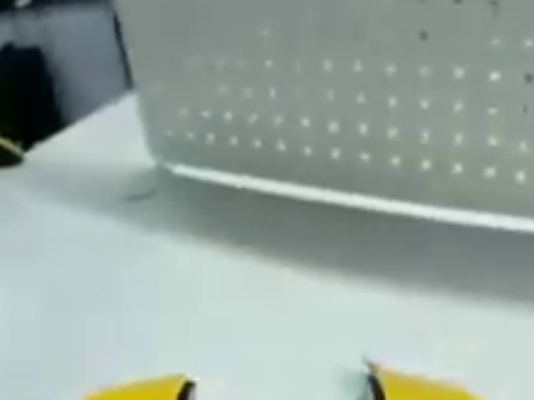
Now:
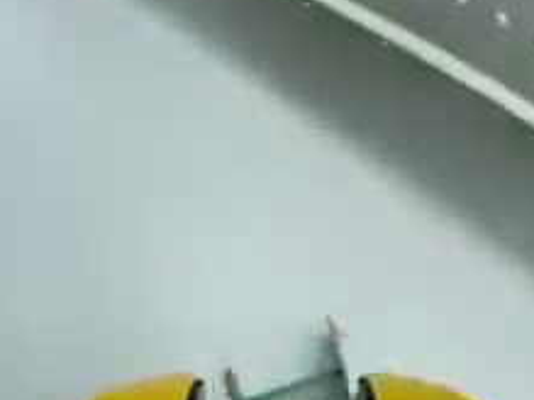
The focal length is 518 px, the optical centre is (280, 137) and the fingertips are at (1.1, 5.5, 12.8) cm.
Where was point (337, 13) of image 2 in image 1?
[294, 191]
